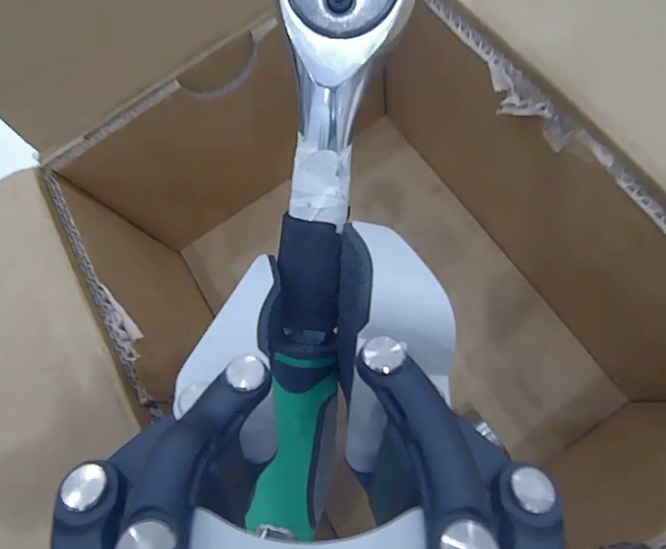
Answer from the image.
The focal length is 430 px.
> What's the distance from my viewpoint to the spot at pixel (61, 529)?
About 7 centimeters
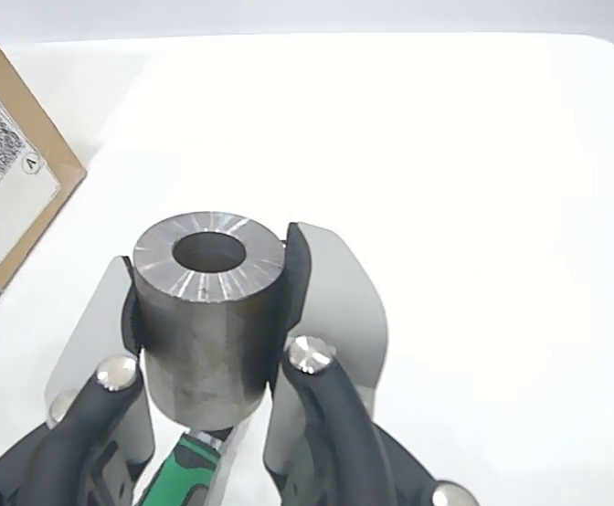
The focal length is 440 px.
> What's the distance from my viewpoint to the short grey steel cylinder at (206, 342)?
About 10 centimeters
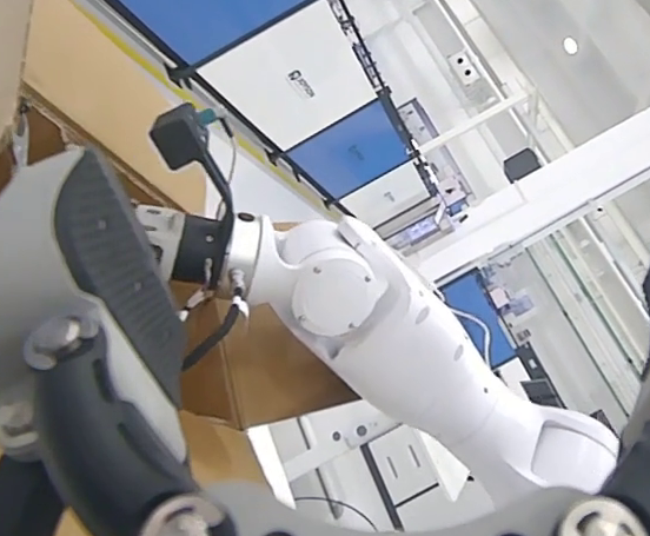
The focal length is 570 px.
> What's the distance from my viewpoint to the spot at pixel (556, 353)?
About 773 centimeters
